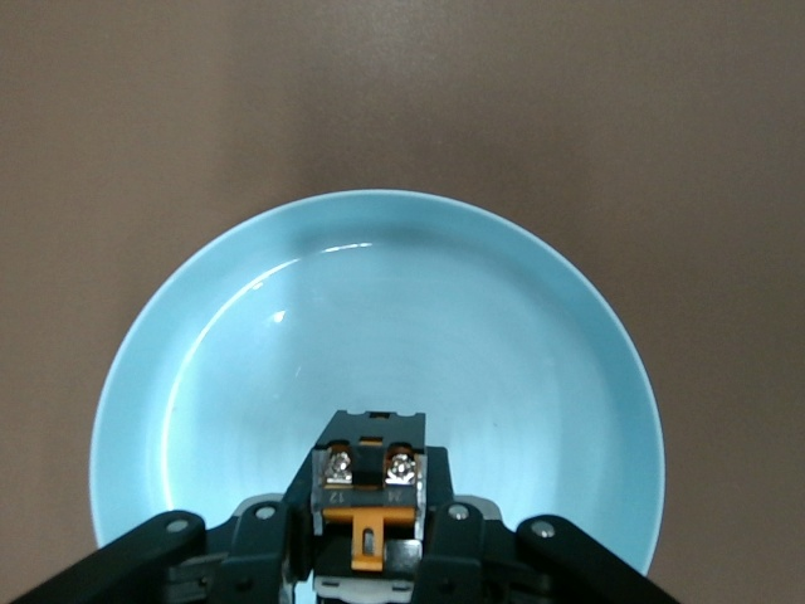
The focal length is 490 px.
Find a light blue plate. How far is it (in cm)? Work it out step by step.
Pixel: (356, 301)
Endpoints: (114, 361), (650, 388)
Span in pixels = √((650 − 114)² + (388 − 361)²) = 537 px
Actual span ≈ 17.3 cm
Distance from the camera = focal length × actual span ÷ span in pixels = 490 × 17.3 ÷ 537 = 15.8 cm
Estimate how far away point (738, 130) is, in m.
0.17
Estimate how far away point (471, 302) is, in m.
0.17
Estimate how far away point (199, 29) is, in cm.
17.3
